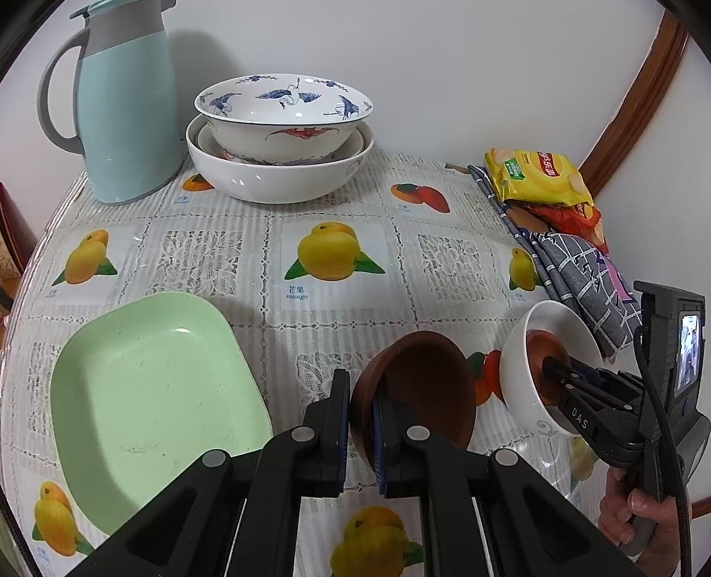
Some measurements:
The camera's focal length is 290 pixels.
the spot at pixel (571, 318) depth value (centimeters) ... 21.4
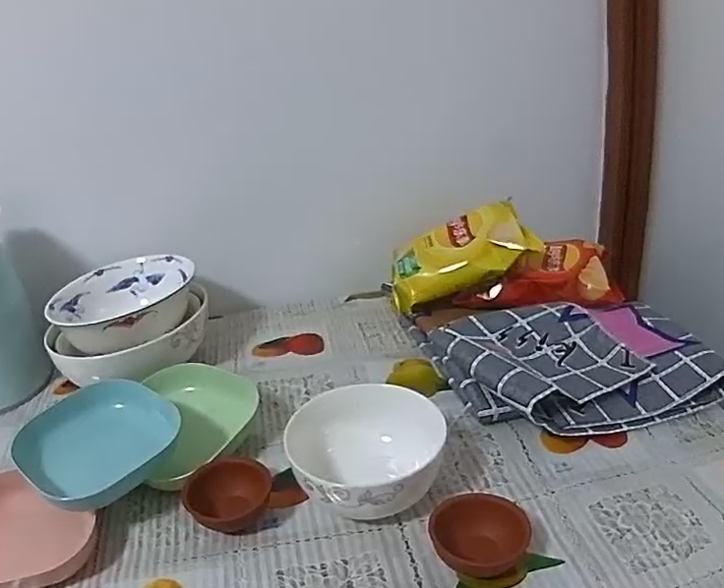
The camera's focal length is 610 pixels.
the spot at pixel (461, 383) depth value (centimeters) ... 54.9
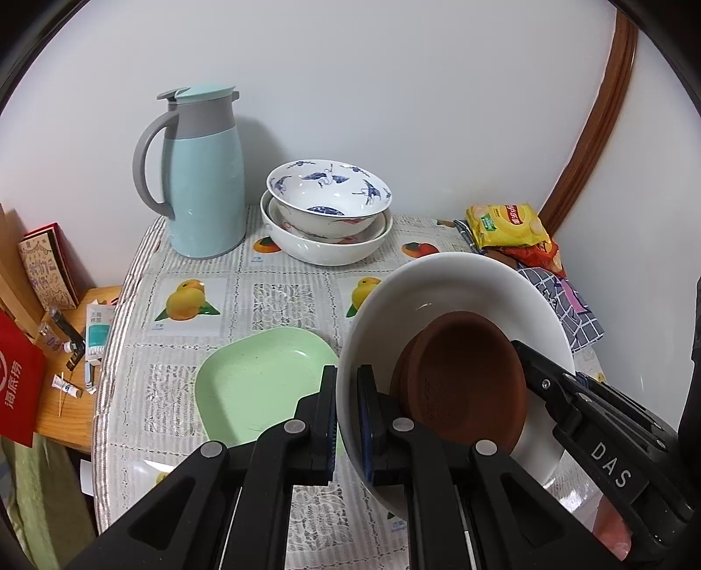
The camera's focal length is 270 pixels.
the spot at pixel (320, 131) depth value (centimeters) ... 37.6
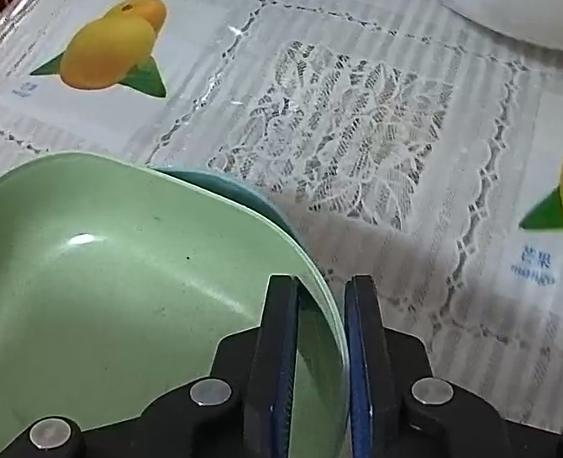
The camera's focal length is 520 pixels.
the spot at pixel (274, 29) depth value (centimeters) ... 22.7
